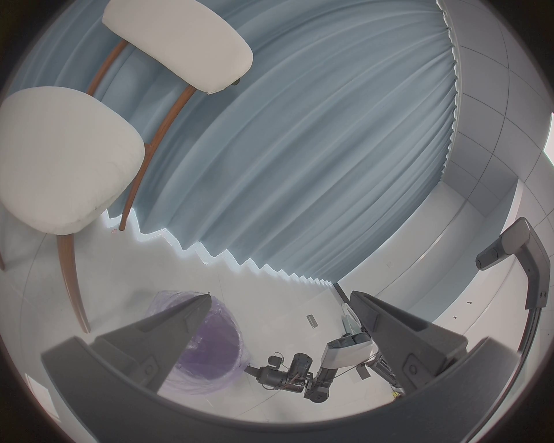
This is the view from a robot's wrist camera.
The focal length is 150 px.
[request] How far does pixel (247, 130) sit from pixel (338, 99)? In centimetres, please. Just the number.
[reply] 45.8
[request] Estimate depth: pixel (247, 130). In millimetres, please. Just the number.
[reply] 507
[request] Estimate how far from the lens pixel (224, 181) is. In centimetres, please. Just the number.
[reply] 55.3
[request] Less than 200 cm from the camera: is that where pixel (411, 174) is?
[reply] Yes.
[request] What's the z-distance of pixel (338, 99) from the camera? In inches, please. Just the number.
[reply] 21.4
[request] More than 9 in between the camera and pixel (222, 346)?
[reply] Yes.
